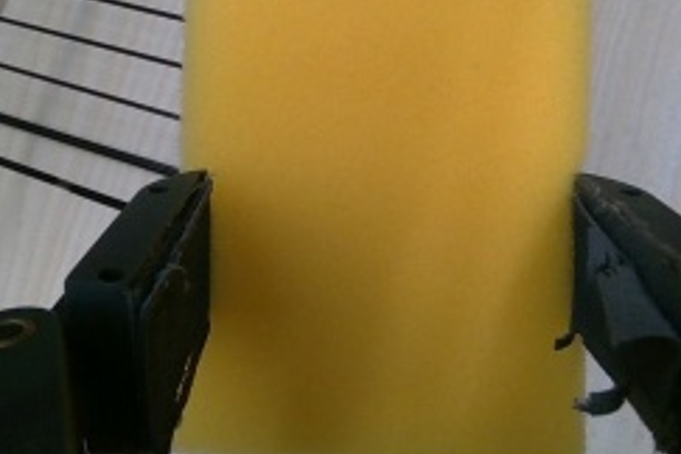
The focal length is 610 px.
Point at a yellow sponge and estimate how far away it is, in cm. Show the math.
Pixel: (388, 18)
Opposite edges: (187, 158), (579, 164)
Span in the image = sqrt((579 - 187)^2 + (164 - 158)^2) = 392 px
Real span: about 6.3 cm
Distance = focal length * real span / span in the image = 610 * 6.3 / 392 = 9.8 cm
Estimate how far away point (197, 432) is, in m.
0.095
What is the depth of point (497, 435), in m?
0.093
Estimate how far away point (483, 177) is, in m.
0.095
